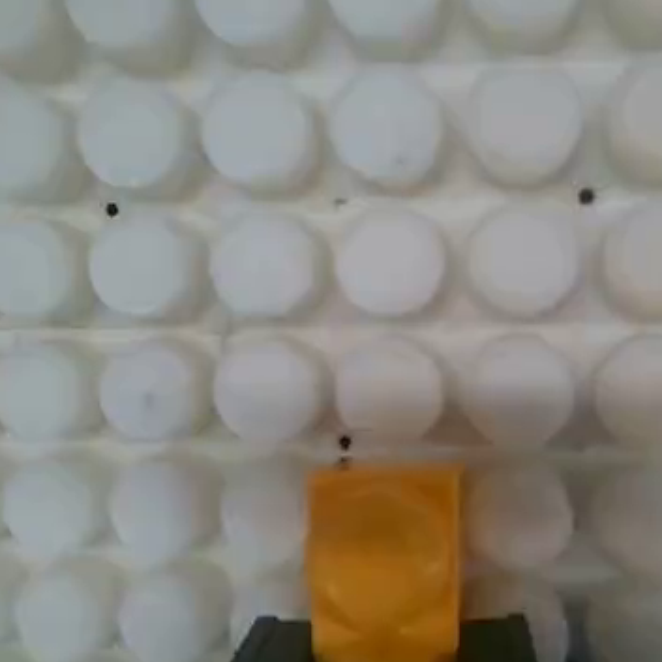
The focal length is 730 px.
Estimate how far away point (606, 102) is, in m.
0.165
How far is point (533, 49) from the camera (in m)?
0.167
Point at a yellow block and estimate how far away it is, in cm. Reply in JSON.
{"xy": [379, 612], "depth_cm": 12.7}
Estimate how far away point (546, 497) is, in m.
0.177
